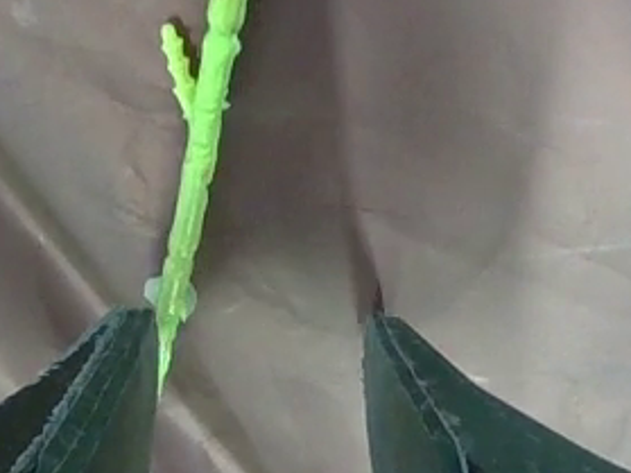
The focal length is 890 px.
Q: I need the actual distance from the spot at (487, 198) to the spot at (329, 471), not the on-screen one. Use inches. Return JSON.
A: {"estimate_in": 2.7}
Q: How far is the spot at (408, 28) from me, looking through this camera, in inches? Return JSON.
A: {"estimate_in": 5.4}
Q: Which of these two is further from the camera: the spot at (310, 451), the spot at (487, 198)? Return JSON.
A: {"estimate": "spot at (310, 451)"}
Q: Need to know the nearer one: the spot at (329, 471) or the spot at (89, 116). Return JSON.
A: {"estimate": "spot at (89, 116)"}
